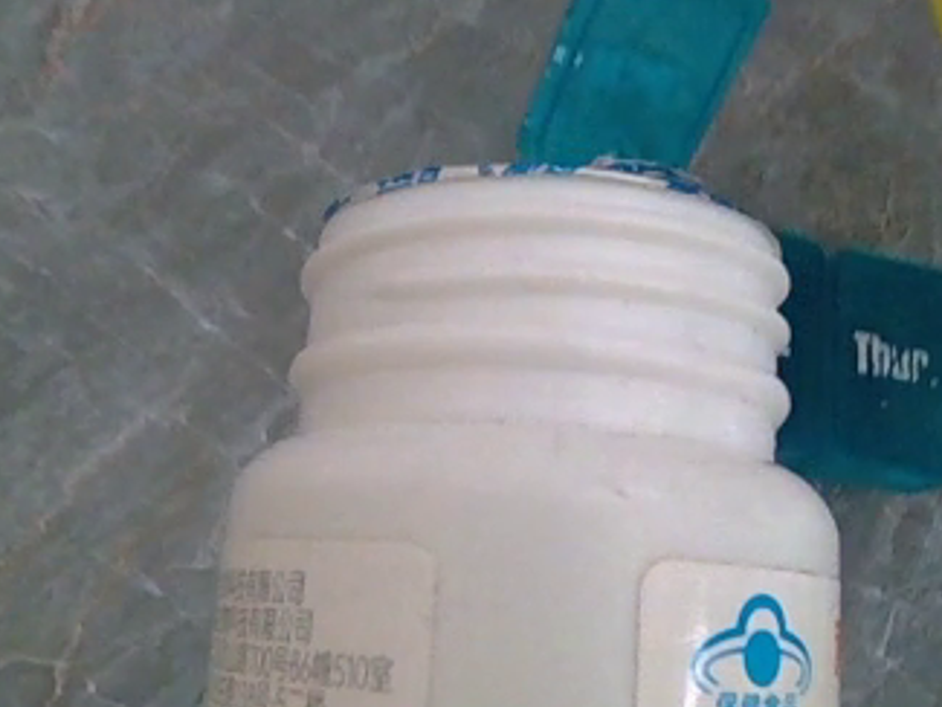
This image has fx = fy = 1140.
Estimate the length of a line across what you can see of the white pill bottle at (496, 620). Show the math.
Actual size ≈ 4.0 cm
Opposite edges: (218, 620), (836, 620)
Size in pixels = 836 - 218 = 618 px
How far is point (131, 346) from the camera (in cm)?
18.2
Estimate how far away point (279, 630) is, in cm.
6.8
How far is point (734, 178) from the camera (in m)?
0.223
